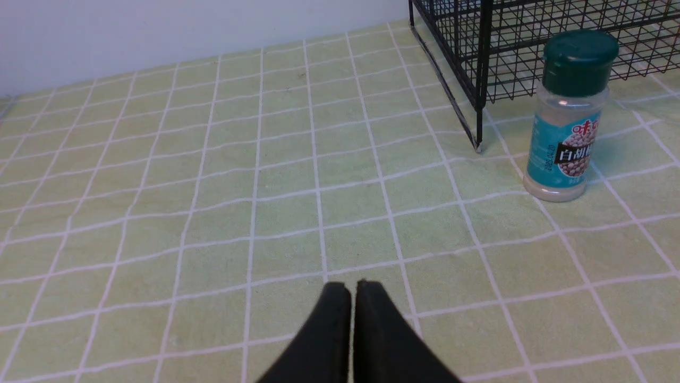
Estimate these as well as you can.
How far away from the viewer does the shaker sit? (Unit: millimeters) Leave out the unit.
278

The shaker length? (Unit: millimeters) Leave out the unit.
108

